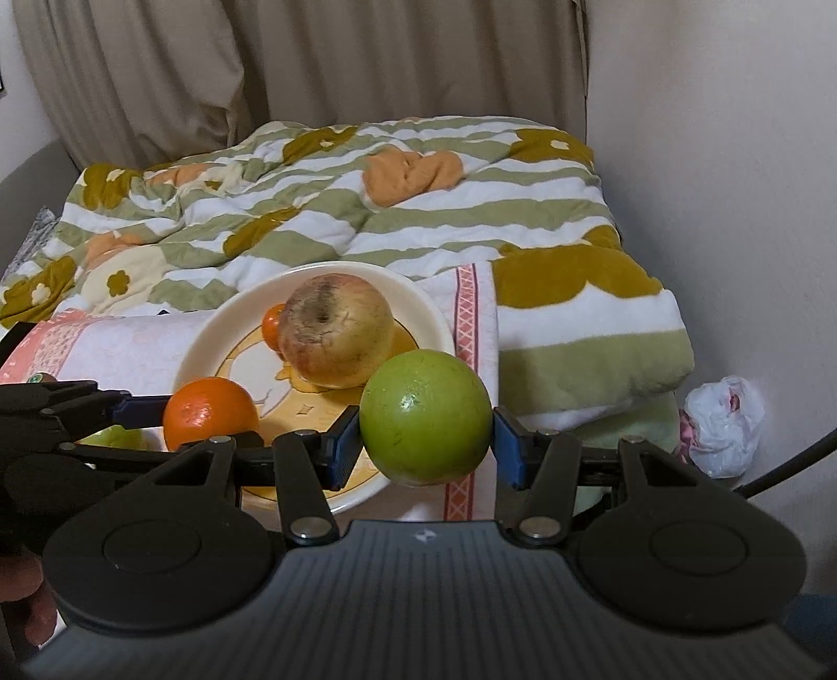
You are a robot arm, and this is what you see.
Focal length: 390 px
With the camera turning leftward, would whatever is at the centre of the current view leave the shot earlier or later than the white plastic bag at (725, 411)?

later

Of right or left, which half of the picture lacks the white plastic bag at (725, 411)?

left

